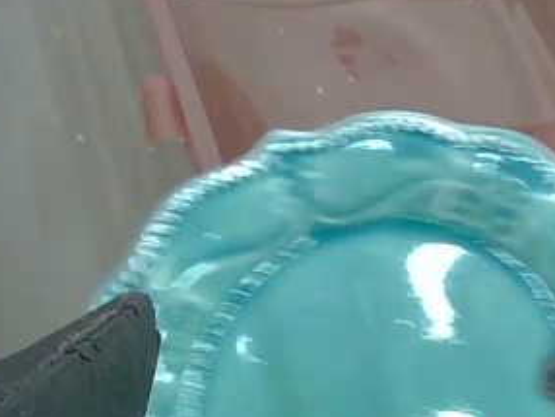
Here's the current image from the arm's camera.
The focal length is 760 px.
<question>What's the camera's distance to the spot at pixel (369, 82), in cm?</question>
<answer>~56.0 cm</answer>
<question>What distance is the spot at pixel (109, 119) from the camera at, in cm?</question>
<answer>~50.2 cm</answer>
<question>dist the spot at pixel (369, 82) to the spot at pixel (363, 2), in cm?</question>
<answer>~7.9 cm</answer>
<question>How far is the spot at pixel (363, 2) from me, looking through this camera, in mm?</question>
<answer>~598 mm</answer>
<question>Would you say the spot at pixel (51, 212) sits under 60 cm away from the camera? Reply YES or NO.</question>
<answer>YES</answer>
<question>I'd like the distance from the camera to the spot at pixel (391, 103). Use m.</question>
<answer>~0.552 m</answer>
